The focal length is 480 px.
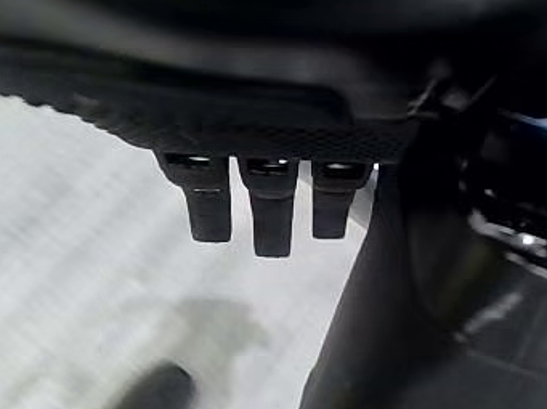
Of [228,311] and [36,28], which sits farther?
[228,311]

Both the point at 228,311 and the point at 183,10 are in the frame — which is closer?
the point at 183,10

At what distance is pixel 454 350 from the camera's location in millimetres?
62

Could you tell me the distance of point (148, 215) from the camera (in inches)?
24.36

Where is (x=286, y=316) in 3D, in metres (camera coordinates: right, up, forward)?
(0.016, -0.143, 0.606)

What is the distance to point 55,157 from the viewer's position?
2.043 ft

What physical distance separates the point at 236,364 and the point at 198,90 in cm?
55.6

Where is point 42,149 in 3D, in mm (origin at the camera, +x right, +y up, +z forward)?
(-274, 63, 624)

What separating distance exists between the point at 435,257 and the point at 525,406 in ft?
0.08

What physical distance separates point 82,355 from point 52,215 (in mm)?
167

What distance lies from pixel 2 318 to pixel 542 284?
61.1 centimetres

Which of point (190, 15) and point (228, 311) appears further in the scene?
point (228, 311)

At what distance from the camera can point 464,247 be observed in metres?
0.06

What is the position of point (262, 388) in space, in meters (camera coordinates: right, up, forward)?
(-0.014, -0.224, 0.575)

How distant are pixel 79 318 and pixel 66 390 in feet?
0.26

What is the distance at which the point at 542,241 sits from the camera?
0.06 meters

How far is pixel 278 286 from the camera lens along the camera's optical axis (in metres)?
0.62

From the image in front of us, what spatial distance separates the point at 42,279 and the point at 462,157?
595 mm

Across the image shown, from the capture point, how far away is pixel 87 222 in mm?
605

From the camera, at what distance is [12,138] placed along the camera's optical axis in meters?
0.62

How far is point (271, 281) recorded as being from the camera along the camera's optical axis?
24.32 inches
